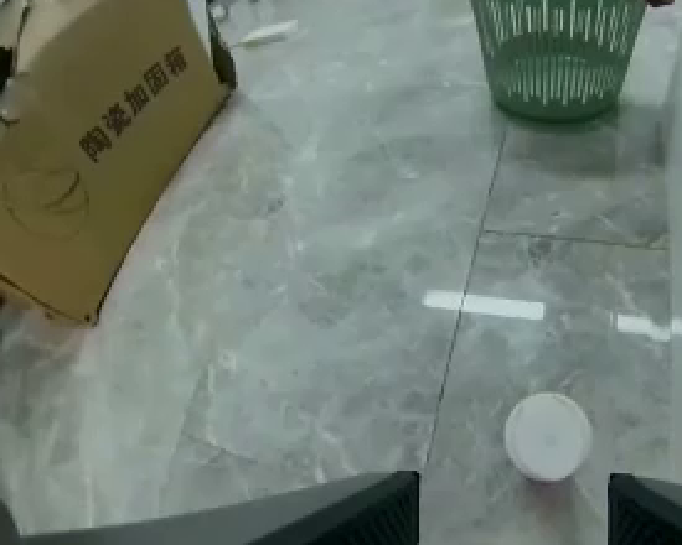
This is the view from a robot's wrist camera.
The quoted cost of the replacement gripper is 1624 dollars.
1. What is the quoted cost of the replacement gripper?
1624 dollars
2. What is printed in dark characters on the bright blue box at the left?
The box at the left is not blue but brown, and it bears dark Chinese characters.
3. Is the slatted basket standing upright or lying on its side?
Standing upright
4. When you look at this picture and think about how far things are from the camera, which would you say is nearer, the point at (646, 296) or the green slatted basket near (569, 23)?
The point at (646, 296).
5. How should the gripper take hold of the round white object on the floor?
It should place one jaw on each side of the object and close gently.
